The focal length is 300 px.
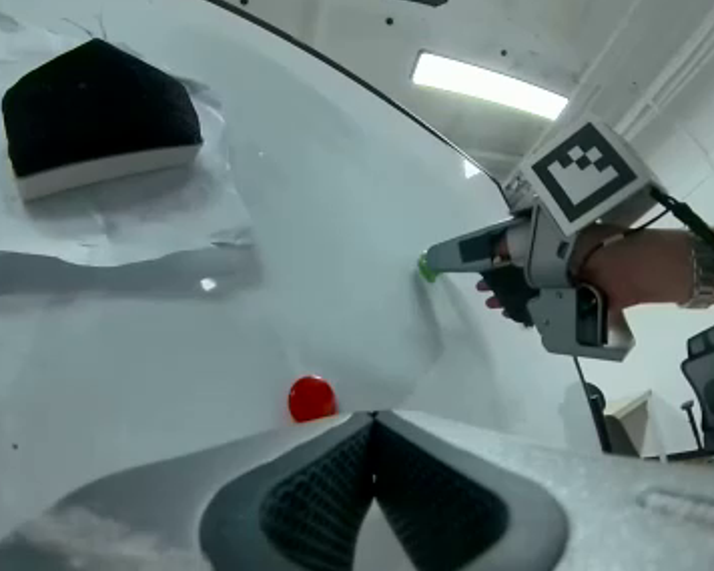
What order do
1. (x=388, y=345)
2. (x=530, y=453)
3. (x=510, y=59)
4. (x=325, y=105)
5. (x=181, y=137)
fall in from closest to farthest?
(x=530, y=453), (x=181, y=137), (x=388, y=345), (x=325, y=105), (x=510, y=59)

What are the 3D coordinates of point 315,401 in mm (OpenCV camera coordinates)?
(-23, 66, 165)

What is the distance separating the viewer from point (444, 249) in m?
0.266

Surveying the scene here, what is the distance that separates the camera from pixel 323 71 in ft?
1.256

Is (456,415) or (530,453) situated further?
(456,415)

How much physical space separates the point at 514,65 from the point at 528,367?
296.9cm

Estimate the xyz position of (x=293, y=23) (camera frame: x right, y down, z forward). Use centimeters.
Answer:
(-47.7, -191.7, 172.8)

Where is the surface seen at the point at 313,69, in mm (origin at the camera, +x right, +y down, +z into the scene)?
(-63, -308, 366)

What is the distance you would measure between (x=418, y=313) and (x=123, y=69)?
0.929 feet

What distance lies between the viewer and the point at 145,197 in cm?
15.1

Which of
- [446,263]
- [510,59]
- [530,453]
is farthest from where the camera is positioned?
[510,59]

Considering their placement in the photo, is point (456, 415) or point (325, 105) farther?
point (325, 105)

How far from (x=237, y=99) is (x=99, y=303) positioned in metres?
0.219

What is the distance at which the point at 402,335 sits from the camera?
0.801 feet

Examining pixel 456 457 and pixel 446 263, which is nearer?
pixel 456 457

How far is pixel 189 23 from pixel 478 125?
3.036 metres

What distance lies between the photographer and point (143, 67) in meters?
0.134

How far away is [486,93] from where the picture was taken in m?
1.581

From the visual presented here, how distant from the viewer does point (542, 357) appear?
0.423 m

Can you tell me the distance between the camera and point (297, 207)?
23.1 centimetres

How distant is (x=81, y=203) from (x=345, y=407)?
0.625 ft

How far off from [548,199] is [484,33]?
2.773 metres

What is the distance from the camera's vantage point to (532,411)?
331 millimetres
